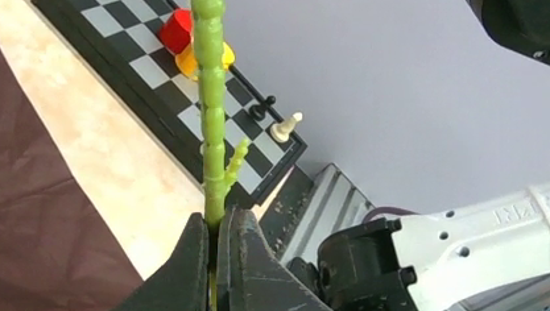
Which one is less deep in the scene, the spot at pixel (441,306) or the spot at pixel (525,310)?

the spot at pixel (441,306)

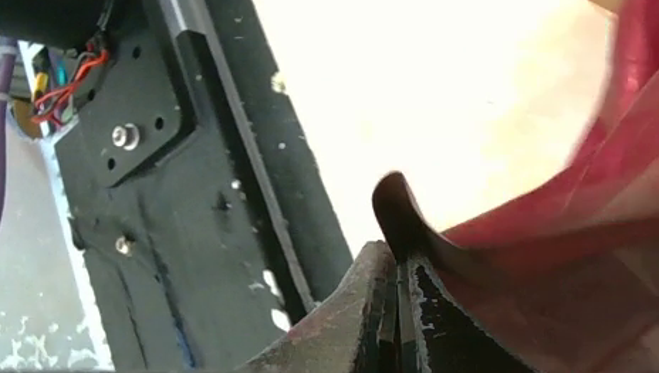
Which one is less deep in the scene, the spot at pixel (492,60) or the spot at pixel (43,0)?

the spot at pixel (492,60)

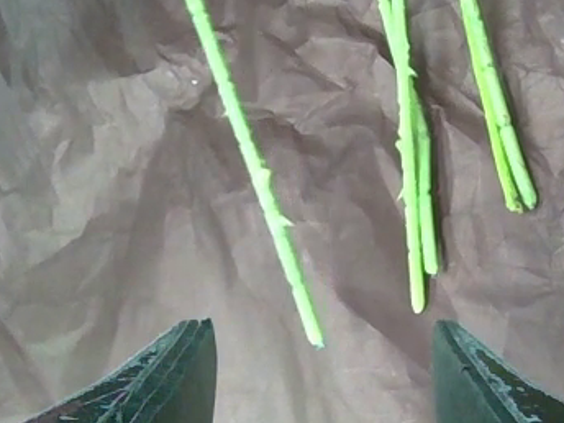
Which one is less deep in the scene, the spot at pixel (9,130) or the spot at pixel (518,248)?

the spot at pixel (518,248)

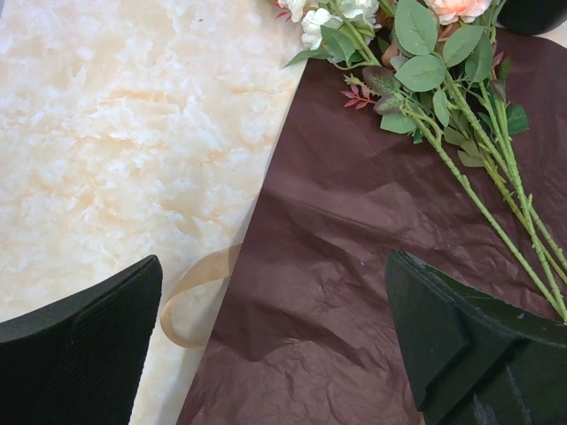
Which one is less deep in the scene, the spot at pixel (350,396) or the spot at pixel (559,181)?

the spot at pixel (350,396)

